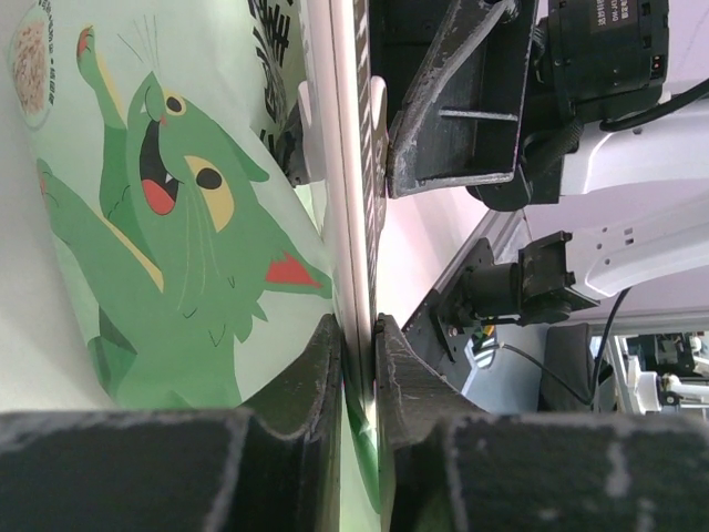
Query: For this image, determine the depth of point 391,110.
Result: approximately 0.206 m
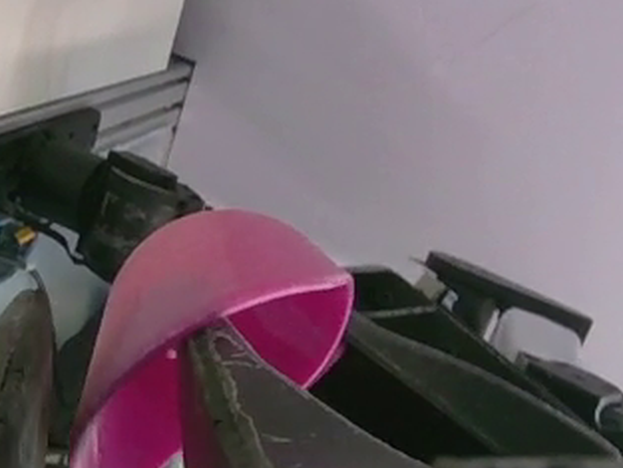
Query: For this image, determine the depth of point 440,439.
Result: approximately 0.310 m
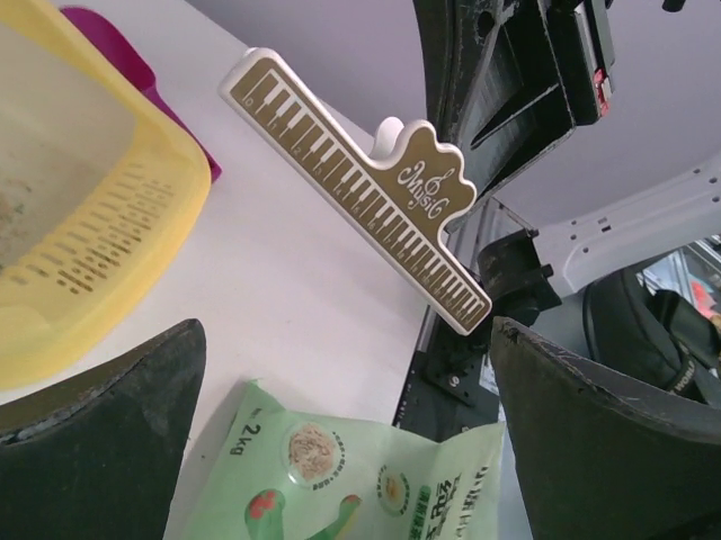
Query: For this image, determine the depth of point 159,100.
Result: approximately 0.497 m
